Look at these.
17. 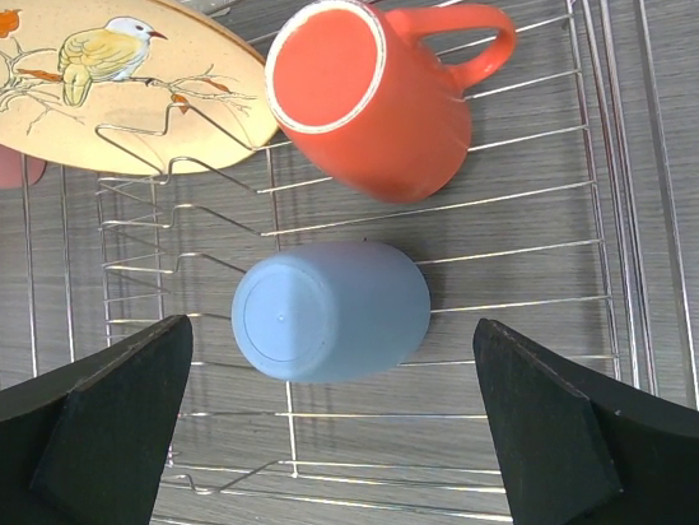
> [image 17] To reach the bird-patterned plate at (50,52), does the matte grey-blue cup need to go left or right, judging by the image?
Left
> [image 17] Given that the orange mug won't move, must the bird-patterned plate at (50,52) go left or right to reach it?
Right
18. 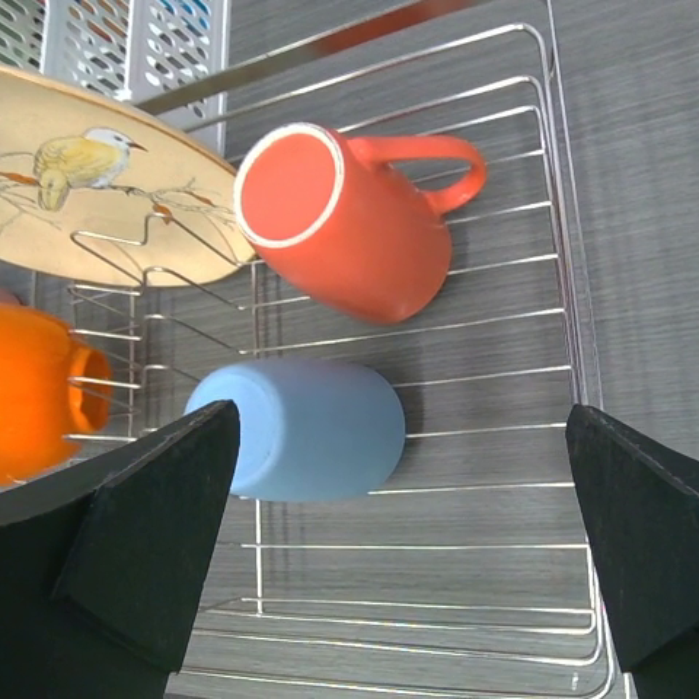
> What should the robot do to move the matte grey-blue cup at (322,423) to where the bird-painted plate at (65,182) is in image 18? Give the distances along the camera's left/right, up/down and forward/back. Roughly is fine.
Left: 16 centimeters, then up: 12 centimeters, then forward: 7 centimeters
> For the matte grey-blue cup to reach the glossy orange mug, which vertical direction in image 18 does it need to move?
Up
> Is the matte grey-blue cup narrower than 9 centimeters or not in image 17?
Yes
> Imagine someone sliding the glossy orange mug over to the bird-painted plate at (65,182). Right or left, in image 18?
Left
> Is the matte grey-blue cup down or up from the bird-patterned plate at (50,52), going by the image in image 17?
Down
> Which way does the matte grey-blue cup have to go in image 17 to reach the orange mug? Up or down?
Up
